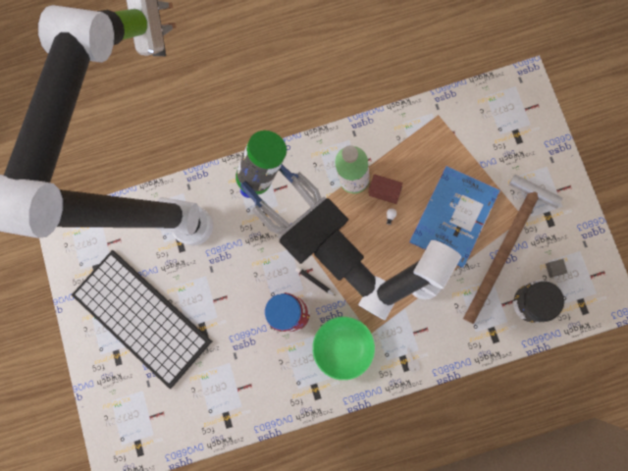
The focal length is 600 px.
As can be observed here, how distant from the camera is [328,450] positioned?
1842mm

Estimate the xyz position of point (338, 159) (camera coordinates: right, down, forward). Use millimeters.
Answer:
(47, -148, 1170)

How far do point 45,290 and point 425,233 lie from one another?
1.370 meters

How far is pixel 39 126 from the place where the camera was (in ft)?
2.448

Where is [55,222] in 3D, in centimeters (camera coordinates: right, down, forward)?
(-31.1, -1.6, 74.2)

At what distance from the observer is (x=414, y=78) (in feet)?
6.586

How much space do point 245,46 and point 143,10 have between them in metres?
1.186

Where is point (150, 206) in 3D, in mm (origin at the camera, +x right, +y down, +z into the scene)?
(-278, -49, 1043)

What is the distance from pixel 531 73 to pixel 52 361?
5.486 feet

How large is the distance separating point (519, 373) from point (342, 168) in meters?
1.030

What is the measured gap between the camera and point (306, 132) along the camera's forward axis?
4.398 feet

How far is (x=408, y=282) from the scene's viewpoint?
96.8 cm

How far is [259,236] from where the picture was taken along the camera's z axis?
131.3 cm

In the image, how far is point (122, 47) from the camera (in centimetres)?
214.6

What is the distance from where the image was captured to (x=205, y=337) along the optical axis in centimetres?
127.7

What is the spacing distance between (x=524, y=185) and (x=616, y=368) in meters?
0.885

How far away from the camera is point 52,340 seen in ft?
6.557

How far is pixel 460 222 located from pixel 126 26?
738 millimetres
